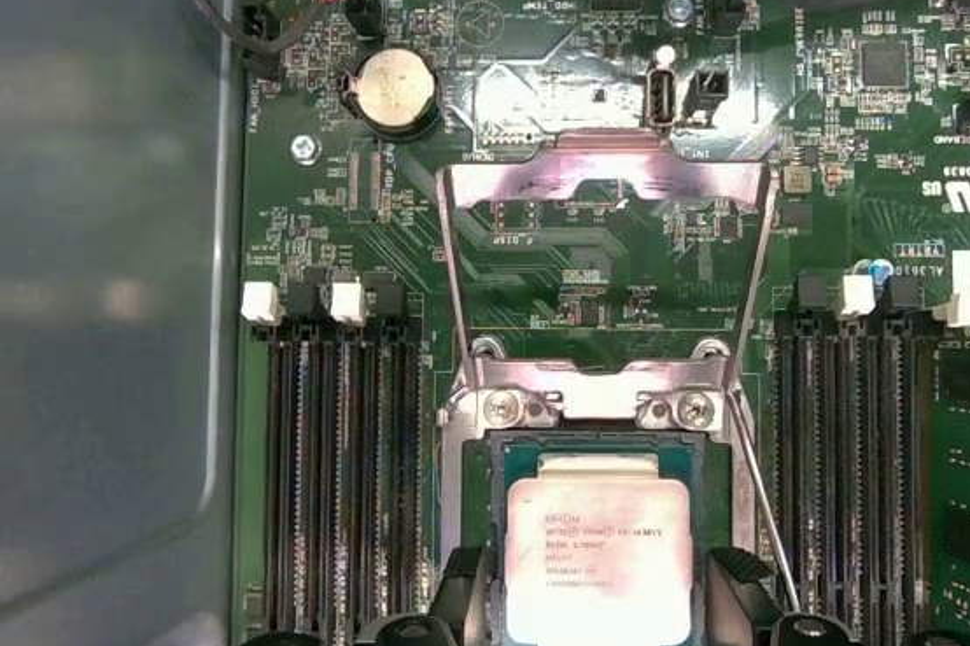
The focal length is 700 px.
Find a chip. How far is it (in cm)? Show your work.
Position in the image: (881, 56)
Edge pixels: (860, 64), (906, 64)
Apparent size = 906 - 860 = 46 px
True size ≈ 1.1 cm
Distance from the camera = focal length * true size / apparent size = 700 * 1.1 / 46 = 16.7 cm
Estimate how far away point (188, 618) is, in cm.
15.7
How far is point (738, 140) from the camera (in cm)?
17.4
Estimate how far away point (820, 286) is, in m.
0.15
